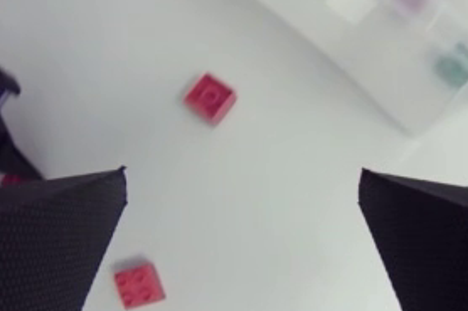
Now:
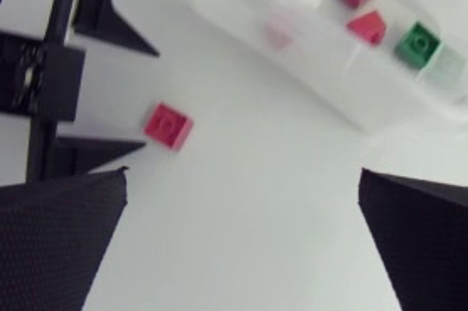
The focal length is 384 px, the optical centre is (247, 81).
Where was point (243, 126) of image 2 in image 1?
[286, 110]
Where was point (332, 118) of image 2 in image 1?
[376, 115]
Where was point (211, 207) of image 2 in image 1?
[241, 188]
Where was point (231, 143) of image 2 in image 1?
[272, 125]
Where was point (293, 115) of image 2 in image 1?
[338, 106]
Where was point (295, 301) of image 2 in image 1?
[314, 300]
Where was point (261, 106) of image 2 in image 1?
[307, 94]
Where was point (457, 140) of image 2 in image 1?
out of view
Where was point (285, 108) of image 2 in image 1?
[331, 99]
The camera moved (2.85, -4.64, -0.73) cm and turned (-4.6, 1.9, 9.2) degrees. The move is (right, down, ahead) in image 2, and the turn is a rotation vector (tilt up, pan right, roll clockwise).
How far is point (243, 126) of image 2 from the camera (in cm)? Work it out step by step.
In image 1: (286, 110)
Lens distortion: small
Corrected for the turn = (286, 110) rotated by (4.6, -1.9, -9.2) degrees = (275, 74)
Shift in y = 74 − 126 = -52 px
Pixels from centre = 74 − 81 = -7 px
Depth = (focal length × move down − pixels from centre × move ahead) / shift = (384 × (-4.64) − (-7) × (-0.73)) / (-52) = (-1781.76 − 5.11) / (-52) = -1786.87 / (-52) = 34.4 cm
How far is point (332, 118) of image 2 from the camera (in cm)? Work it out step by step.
In image 1: (376, 115)
Lens distortion: too large to triangulate
Depth by eye ≈ 33.5 cm
